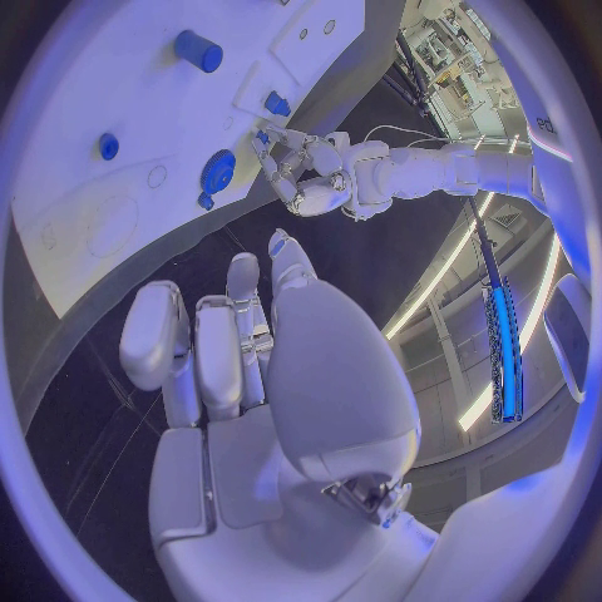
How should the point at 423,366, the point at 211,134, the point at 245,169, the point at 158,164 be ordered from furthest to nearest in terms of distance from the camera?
the point at 423,366 > the point at 245,169 > the point at 211,134 > the point at 158,164

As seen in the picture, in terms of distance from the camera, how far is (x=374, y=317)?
3.613ft

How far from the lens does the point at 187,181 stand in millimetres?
179

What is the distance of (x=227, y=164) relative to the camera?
8.17 inches

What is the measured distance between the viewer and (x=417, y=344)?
245.1 centimetres

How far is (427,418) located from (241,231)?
109.91 inches

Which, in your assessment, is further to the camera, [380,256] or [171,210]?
[380,256]

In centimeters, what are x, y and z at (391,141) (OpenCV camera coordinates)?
(39.9, -52.3, 50.9)

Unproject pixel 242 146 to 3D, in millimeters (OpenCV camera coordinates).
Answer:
(-85, -200, 224)

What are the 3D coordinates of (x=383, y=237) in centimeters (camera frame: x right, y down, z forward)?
(52.1, -29.5, 89.5)

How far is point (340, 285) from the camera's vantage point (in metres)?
1.035

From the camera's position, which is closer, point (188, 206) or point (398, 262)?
point (188, 206)

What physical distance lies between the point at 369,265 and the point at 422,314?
2.434 m

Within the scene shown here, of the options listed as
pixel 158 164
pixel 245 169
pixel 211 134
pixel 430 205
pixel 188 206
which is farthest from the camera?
pixel 430 205

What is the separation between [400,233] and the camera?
2.854 feet

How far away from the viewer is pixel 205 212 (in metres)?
0.272

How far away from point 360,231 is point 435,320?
6.620 feet

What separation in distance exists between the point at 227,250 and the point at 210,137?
25.37 inches

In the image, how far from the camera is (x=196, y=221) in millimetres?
271

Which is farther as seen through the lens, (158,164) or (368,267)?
(368,267)

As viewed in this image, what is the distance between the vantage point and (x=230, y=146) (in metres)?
0.200

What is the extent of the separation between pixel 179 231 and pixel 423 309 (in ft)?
11.095

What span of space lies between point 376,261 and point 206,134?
1.007 meters
